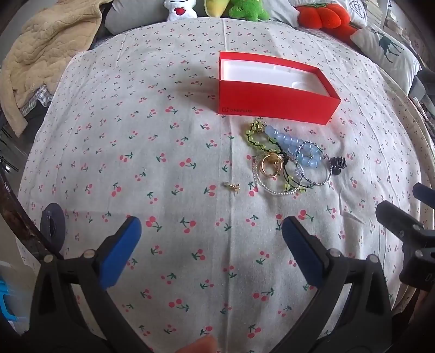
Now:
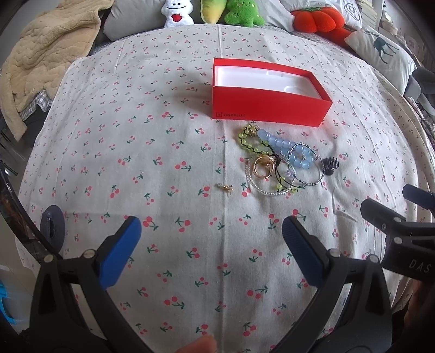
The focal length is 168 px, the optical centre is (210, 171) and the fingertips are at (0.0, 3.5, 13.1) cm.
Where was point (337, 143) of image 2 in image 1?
[345, 142]
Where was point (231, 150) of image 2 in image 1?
[238, 147]
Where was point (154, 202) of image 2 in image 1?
[157, 201]
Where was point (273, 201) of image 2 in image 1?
[281, 201]
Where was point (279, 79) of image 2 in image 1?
[286, 75]
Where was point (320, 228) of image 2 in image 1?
[328, 229]
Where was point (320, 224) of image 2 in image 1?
[328, 226]
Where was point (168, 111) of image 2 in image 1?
[171, 105]
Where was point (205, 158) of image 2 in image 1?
[211, 155]
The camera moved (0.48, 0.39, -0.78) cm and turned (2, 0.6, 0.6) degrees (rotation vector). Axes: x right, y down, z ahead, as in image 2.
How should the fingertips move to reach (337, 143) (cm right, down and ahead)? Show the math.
Same point in image 1: (345, 142)
Lens distortion: too large to triangulate
Estimated depth ~ 20.6 cm
Right of the camera ~ 20.2 cm
Down from the camera ~ -4.4 cm
From the fingertips = (right, down, depth) - fingertips = (20.2, -4.4, 20.6) - (0.0, 3.5, 13.1) = (20.2, -7.9, 7.5) cm
Is that point where the fingertips would close? no
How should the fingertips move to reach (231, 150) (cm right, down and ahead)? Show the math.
Same point in image 1: (238, 147)
Lens distortion: small
With the camera's turn undone = (238, 147) rotated by (-2, -0.6, -0.6) degrees = (236, 153)
Parallax in x = 236 - 231 = 5 px, too small to triangulate
Estimated depth ~ 20.6 cm
Right of the camera = (x - centre x) * depth / focal length = (231 - 210) * 20.6 / 168 = 2.6 cm
Down from the camera = (y - centre y) * depth / focal length = (150 - 171) * 20.6 / 168 = -2.6 cm
From the fingertips = (right, down, depth) - fingertips = (2.6, -2.6, 20.6) - (0.0, 3.5, 13.1) = (2.6, -6.1, 7.5) cm
Is that point where the fingertips would close? no
